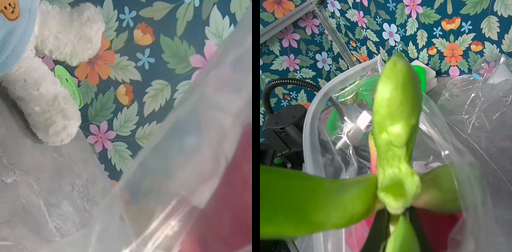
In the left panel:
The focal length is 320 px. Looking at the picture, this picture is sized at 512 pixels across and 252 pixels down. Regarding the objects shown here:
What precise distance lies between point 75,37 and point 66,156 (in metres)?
0.160

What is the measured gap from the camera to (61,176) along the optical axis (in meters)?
0.451

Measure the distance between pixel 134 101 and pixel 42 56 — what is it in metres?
0.240

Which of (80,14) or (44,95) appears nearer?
(44,95)

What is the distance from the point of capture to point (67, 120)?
1.389 ft

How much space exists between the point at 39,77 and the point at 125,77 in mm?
257

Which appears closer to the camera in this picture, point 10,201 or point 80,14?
point 10,201

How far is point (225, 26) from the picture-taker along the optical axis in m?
0.599

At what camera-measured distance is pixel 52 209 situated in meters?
0.390

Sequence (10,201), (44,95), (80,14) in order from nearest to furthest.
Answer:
(10,201) → (44,95) → (80,14)

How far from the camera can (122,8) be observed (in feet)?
2.004

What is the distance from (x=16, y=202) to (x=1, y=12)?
18.9cm

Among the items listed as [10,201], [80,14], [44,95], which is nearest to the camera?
[10,201]

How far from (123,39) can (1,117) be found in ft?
1.011

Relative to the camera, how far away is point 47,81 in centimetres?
41.5

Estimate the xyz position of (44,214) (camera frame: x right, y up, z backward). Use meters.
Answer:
(-0.102, -0.102, -0.369)

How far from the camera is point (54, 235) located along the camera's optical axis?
0.368 meters

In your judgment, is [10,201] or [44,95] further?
[44,95]

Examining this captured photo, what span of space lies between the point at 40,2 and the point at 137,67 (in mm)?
246

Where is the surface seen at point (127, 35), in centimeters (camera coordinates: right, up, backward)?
(-0.3, 14.8, -62.1)

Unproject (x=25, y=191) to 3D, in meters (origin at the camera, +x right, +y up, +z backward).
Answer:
(-0.121, -0.073, -0.358)

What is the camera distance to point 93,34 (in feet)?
1.522

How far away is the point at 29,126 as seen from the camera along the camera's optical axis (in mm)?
436
